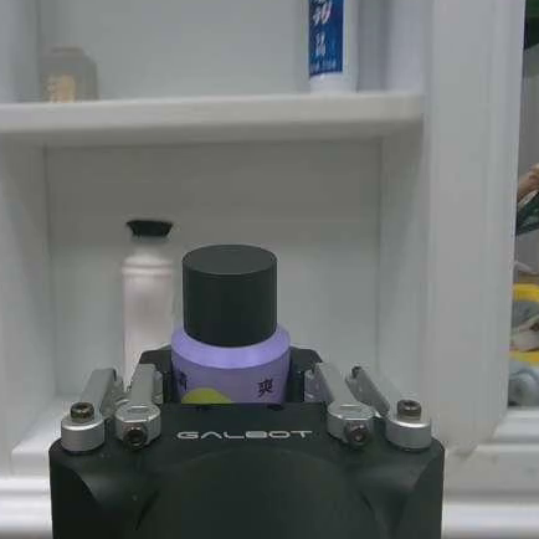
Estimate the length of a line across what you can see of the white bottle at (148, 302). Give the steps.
Real size ~ 3.4 cm
Edge pixels: (124, 302), (173, 302)
Size in pixels = 173 - 124 = 49 px
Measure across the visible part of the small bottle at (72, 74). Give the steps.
Real size ~ 3.8 cm
Edge pixels: (42, 76), (95, 73)
Size in pixels = sqrt((95 - 42)**2 + (76 - 73)**2) = 53 px
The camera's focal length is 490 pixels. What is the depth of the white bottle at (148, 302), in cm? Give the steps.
Depth = focal length * real size / size in pixels = 490 * 3.4 / 49 = 34.0 cm
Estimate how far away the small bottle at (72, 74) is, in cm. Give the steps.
Depth = focal length * real size / size in pixels = 490 * 3.8 / 53 = 35.1 cm
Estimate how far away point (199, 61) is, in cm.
36.6
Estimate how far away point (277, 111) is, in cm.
28.8
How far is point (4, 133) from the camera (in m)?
0.30
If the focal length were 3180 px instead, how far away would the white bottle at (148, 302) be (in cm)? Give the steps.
Depth = focal length * real size / size in pixels = 3180 * 3.4 / 49 = 220.7 cm
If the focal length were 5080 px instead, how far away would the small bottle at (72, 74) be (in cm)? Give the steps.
Depth = focal length * real size / size in pixels = 5080 * 3.8 / 53 = 364.2 cm
